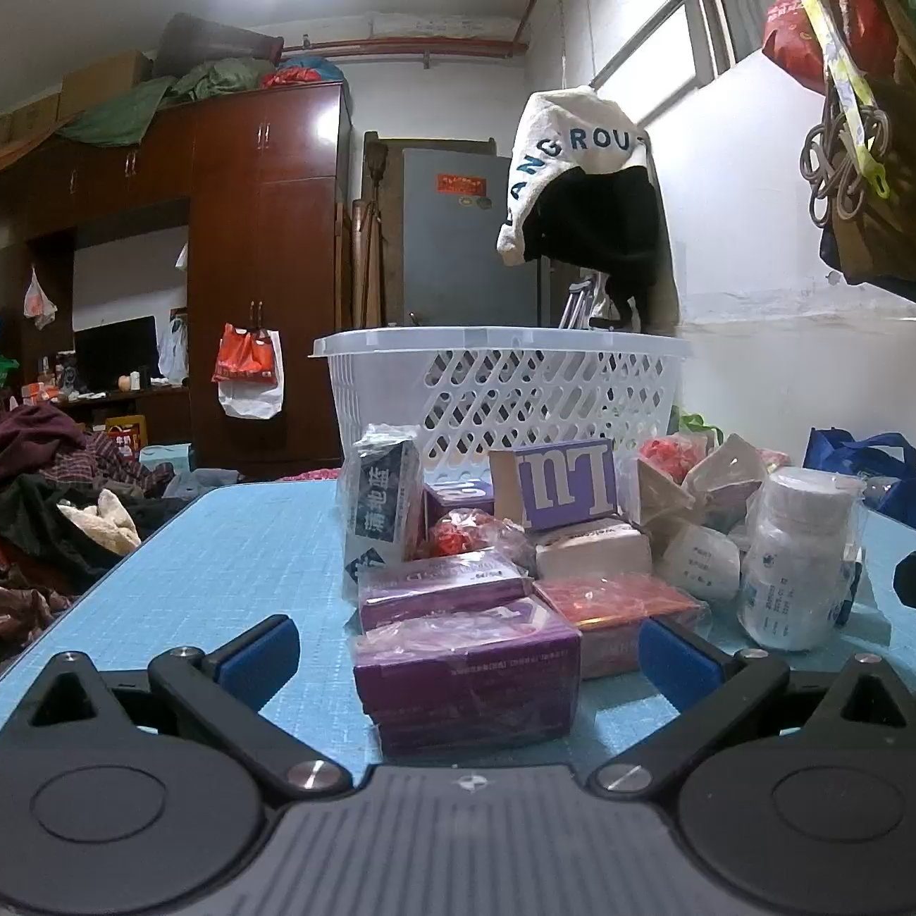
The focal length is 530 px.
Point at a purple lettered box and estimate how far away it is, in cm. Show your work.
Pixel: (564, 483)
Edges: (494, 492), (614, 479)
Size in the image = sqrt((614 - 494)^2 + (492 - 479)^2) = 121 px
Physical size: about 5.9 cm
Depth = focal length * physical size / size in the image = 530 * 5.9 / 121 = 25.8 cm
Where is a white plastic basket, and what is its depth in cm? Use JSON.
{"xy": [504, 388], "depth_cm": 33.5}
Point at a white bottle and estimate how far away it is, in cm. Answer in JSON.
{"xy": [797, 561], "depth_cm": 17.6}
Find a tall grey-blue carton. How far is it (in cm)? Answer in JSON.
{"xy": [384, 508], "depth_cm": 21.7}
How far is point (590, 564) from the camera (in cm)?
22.5
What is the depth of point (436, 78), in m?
2.524
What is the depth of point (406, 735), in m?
0.144
